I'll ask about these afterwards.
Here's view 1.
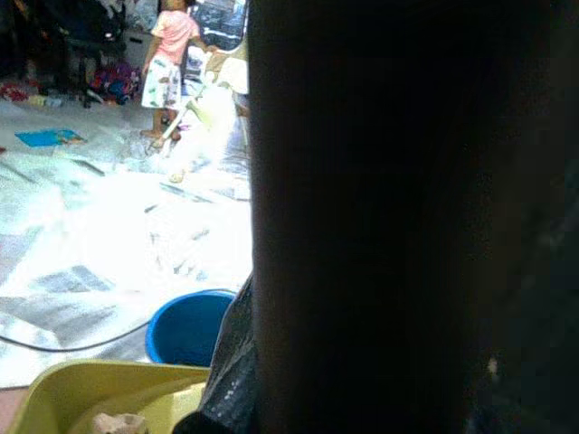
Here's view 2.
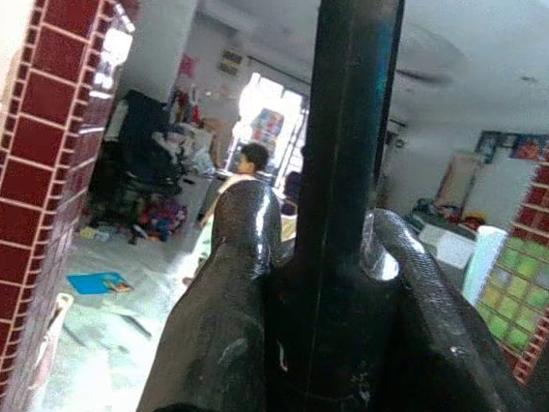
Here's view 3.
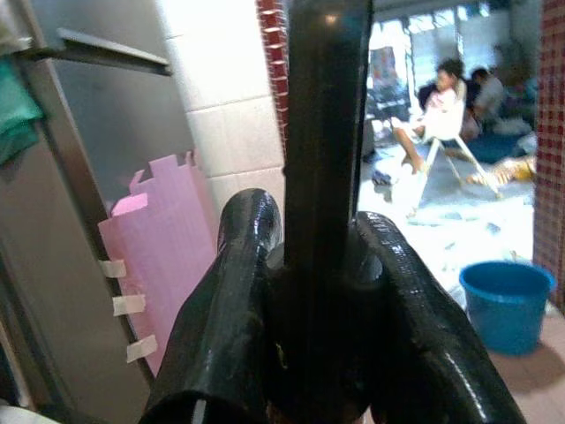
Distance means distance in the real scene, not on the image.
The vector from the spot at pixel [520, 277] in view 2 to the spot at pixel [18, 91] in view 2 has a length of ninety-two centimetres.
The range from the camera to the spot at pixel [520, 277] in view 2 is eighty-one centimetres.
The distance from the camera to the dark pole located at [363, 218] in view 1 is six centimetres.
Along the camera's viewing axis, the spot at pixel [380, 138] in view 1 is six centimetres out.
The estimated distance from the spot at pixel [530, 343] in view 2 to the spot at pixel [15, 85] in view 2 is ninety-two centimetres.
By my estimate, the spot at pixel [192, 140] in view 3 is one hundred seventeen centimetres from the camera.
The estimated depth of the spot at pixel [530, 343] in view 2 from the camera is seventy-five centimetres.
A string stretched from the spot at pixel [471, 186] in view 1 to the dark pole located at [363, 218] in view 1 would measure two centimetres.
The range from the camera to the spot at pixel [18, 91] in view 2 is forty centimetres.
